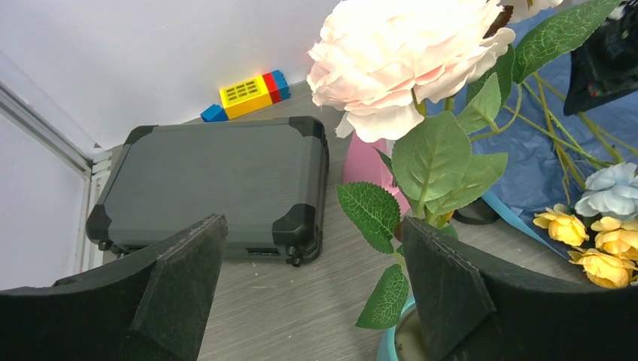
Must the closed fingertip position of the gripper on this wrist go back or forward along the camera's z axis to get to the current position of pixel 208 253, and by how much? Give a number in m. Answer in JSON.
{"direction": "back", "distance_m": 0.024}

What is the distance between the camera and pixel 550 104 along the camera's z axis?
56.6 cm

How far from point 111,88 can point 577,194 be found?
31.78 inches

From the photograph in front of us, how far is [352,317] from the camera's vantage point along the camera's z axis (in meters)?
0.428

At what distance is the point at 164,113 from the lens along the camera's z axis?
692 millimetres

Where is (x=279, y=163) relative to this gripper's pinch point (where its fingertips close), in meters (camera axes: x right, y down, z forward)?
(-0.053, -0.043, 0.312)

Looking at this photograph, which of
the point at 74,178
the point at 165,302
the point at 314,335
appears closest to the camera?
the point at 165,302

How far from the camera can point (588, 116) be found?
0.532 metres

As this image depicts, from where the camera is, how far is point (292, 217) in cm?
41.1

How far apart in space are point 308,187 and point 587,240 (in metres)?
0.364

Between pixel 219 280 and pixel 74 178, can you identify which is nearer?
pixel 219 280

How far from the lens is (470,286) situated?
0.272 feet

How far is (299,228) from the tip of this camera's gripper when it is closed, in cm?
25.7

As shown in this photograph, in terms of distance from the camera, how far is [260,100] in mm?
672

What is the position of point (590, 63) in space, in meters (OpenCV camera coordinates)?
(0.340, -0.148, 0.404)

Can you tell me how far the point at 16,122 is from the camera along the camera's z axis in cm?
57.3

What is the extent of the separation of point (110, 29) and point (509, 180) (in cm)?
69.8

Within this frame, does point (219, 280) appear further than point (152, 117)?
No

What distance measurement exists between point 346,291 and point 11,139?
619 mm

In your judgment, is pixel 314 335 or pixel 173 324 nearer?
pixel 173 324

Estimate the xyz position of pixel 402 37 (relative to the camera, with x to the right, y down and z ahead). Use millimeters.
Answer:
(27, -47, 105)

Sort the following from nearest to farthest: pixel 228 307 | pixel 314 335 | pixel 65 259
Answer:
pixel 314 335 < pixel 228 307 < pixel 65 259

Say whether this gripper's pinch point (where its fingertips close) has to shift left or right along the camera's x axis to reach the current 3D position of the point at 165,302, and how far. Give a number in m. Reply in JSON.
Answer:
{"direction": "left", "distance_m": 0.040}

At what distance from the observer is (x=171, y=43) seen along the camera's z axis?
593 mm

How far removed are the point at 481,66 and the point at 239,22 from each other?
0.579 metres

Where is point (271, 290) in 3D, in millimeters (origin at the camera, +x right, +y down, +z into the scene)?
(-67, 156, 464)

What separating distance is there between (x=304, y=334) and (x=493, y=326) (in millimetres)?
395
